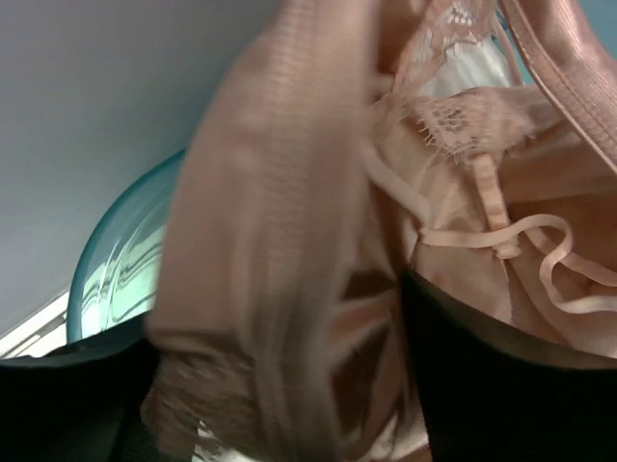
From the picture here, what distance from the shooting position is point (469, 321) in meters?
0.092

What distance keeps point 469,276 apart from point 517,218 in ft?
0.089

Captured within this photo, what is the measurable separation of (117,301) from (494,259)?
0.520ft

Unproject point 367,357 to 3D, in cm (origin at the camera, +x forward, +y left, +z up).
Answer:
(10.7, -1.5, -3.6)

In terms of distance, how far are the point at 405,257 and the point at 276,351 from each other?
0.059 metres

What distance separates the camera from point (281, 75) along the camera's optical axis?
0.277 feet

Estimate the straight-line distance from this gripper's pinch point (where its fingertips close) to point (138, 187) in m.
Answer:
0.083

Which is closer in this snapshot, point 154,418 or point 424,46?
point 154,418

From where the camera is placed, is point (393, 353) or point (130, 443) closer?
point (130, 443)

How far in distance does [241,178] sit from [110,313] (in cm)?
12.4

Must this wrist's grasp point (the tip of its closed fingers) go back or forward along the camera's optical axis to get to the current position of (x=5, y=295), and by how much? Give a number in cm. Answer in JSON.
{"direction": "forward", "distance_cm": 6.3}

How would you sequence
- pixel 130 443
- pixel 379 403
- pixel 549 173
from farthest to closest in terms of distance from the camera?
1. pixel 549 173
2. pixel 379 403
3. pixel 130 443

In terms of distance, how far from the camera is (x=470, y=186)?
0.419 feet

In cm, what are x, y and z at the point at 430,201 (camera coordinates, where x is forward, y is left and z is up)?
(12.4, -3.8, 1.0)

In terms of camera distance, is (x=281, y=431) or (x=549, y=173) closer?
(x=281, y=431)

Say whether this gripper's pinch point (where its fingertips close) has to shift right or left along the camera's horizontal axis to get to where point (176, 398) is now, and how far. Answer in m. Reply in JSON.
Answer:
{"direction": "left", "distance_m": 0.031}

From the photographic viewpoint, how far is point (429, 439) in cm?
10.2

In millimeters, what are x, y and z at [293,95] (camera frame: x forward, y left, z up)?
(84, 5, 31)

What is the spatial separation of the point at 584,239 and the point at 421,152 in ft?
0.207

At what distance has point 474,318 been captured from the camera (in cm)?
9.6

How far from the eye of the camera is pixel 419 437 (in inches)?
4.49

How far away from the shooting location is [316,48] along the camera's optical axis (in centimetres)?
8.8

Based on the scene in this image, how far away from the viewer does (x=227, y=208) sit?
0.270ft

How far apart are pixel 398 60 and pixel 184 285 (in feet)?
0.323

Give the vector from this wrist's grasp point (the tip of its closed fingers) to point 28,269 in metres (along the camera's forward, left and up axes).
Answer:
(0.067, 0.164, -0.002)

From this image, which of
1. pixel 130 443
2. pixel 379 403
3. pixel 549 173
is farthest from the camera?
pixel 549 173

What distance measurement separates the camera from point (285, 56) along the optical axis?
0.280ft
